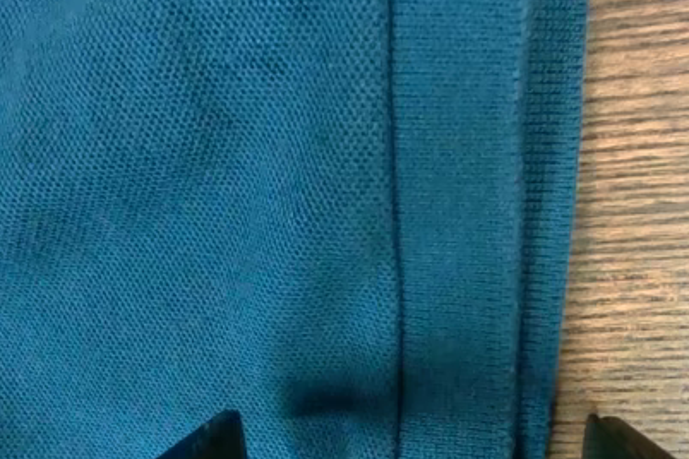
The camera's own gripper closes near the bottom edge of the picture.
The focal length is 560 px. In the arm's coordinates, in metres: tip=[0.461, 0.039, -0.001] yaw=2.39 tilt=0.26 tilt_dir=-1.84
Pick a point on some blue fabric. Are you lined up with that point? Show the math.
Blue fabric: pixel (232, 127)
Where the gripper would land: (427, 429)
Gap right in the picture ≈ -0.033 m
Gap up in the picture ≈ 0.053 m
Picture right, in the arm's axes = (cos(yaw), sin(yaw)) = (cos(2.39), sin(2.39)) = (-0.731, 0.683)
Picture up, in the arm's axes = (-sin(yaw), cos(yaw)) = (-0.683, -0.731)
Move = gap right × picture right + gap up × picture up = -0.033 × (-0.731, 0.683) + 0.053 × (-0.683, -0.731) = (-0.012, -0.061) m
Target = tip + move = (0.461, 0.039) + (-0.012, -0.061) = (0.449, -0.022) m
Distance to move = √((-0.012)² + (-0.061)²) = 0.062 m
Lined up (within 0.02 m)? 0.062 ≥ 0.02, so no
